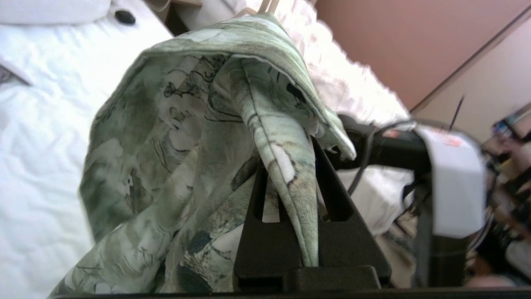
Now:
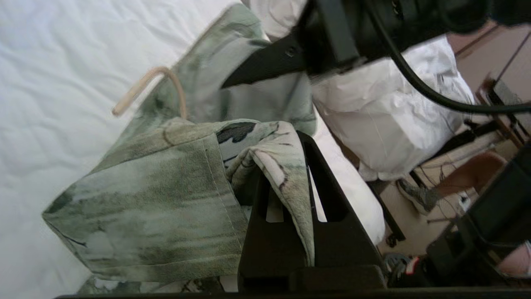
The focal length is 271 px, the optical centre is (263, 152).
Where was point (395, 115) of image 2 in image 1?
[367, 176]
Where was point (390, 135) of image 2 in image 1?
[365, 195]
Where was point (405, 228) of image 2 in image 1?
[398, 279]
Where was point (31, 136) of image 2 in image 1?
[48, 250]
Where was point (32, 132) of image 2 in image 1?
[49, 246]
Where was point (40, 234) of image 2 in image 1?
out of view
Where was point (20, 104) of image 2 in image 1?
[39, 221]
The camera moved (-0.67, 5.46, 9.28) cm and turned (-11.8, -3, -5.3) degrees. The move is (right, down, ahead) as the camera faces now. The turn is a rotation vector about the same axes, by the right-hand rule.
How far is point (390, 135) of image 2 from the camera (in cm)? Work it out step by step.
Same point in image 1: (365, 195)
Lens distortion: small
With the camera's turn undone = (365, 195) rotated by (11.8, 3, 5.3) degrees = (378, 149)
Parallax in y = 149 - 135 = 14 px
Pixels from centre = 149 - 152 = -3 px
Depth = (focal length * move down - pixels from centre * move ahead) / parallax = (271 * 5.46 - (-3) * 9.28) / 14 = (1479.66 - (-27.84)) / 14 = 1507.5 / 14 = 107.7 cm
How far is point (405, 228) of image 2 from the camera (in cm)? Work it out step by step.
Same point in image 1: (398, 279)
Lens distortion: small
With the camera's turn undone = (398, 279) rotated by (11.8, 3, 5.3) degrees = (396, 230)
Parallax in x = 396 - 405 = -9 px, too small to triangulate
Estimated depth ~ 164.4 cm
